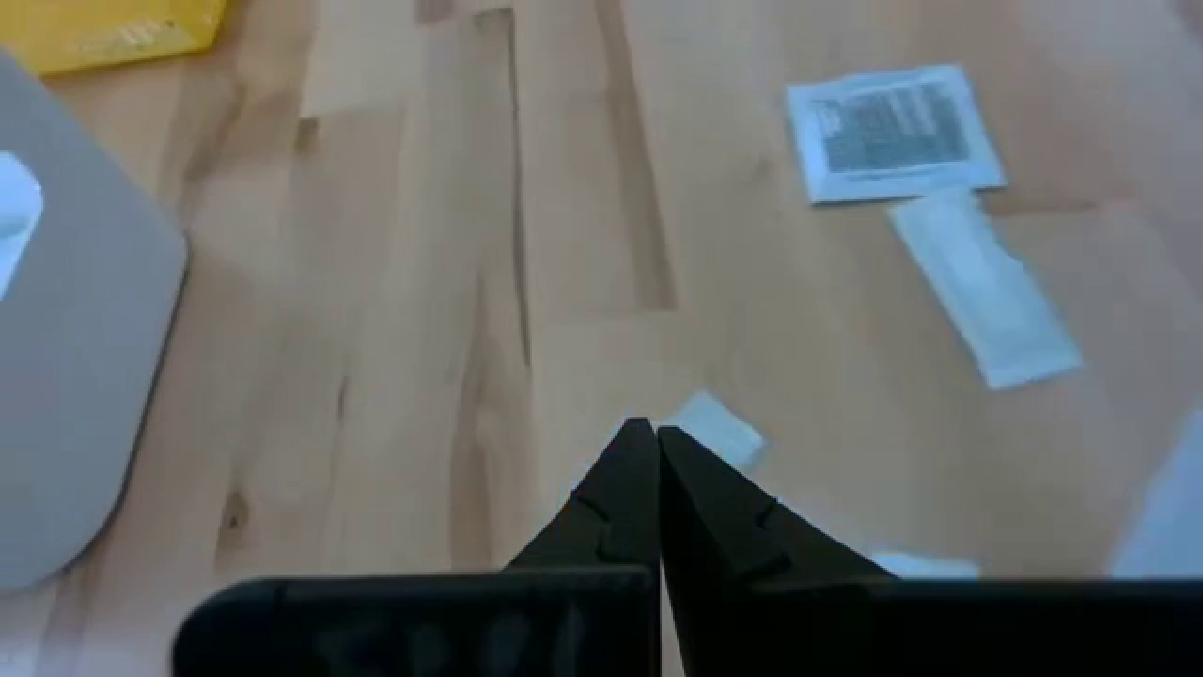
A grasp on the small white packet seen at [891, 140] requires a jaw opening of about 5.7cm.
